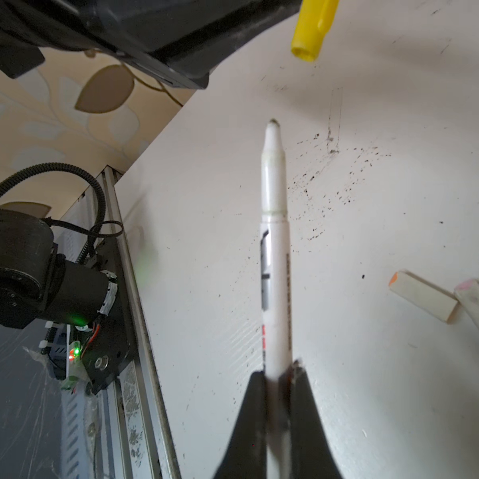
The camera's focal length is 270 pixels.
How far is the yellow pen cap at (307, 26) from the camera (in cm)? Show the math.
True size ≈ 1.1 cm
Edges: (297, 23), (327, 32)
Apparent size = √((327 - 297)² + (32 - 23)²) = 31 px
Distance from the camera = focal length × true size / apparent size = 270 × 1.1 / 31 = 9.6 cm
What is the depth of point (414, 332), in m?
0.166
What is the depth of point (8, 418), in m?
0.348
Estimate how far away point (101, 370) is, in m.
0.281
